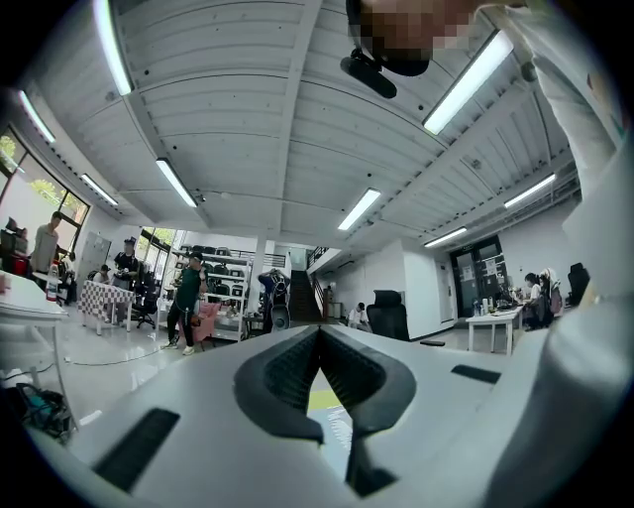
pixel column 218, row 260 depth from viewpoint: 3.15 m
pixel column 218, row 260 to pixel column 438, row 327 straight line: 6.17 m
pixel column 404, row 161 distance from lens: 1.74 m
